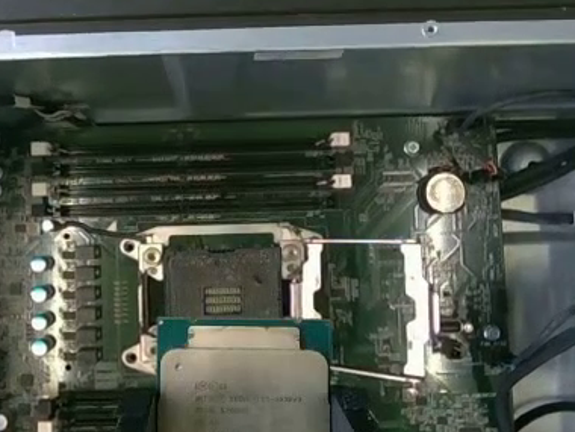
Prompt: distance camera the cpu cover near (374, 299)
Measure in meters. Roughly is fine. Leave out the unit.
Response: 0.31

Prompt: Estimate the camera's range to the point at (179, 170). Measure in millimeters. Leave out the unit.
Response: 302

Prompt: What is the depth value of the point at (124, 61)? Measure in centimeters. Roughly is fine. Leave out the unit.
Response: 20

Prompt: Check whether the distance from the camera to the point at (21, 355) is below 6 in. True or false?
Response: false

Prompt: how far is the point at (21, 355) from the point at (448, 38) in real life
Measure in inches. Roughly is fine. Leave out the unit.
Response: 10

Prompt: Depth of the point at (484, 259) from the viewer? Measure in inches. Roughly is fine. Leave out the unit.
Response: 13

